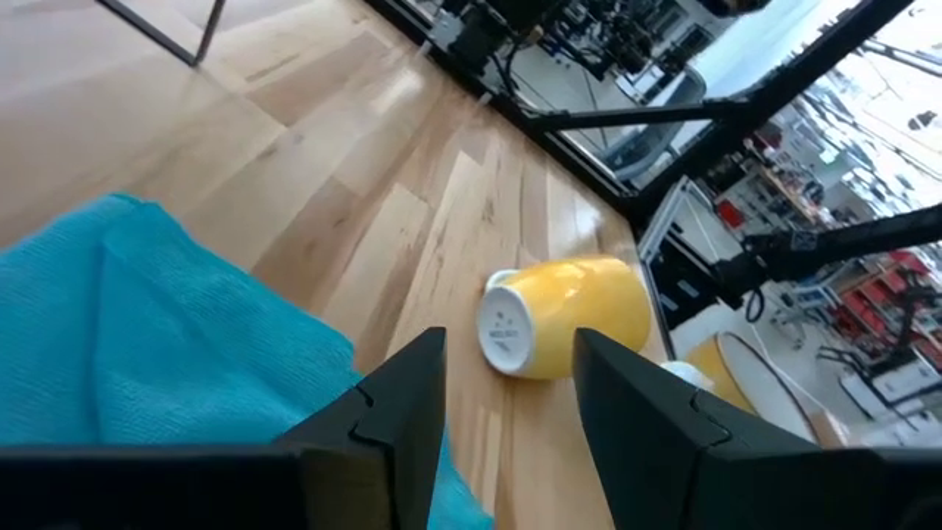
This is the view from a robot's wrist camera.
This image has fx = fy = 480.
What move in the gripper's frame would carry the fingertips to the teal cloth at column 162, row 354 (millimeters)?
Shift 136 mm to the left, 42 mm down and 70 mm forward.
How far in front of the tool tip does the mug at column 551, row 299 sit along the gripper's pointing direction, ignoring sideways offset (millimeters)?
Roughly 194 mm.
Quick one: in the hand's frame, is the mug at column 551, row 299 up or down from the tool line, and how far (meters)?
For the arm to point straight at the mug at column 551, row 299, its up/down shift in the gripper's frame is 0.072 m down.
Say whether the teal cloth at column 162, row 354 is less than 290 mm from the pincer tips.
Yes
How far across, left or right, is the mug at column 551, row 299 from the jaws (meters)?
Should be 0.040 m to the right.
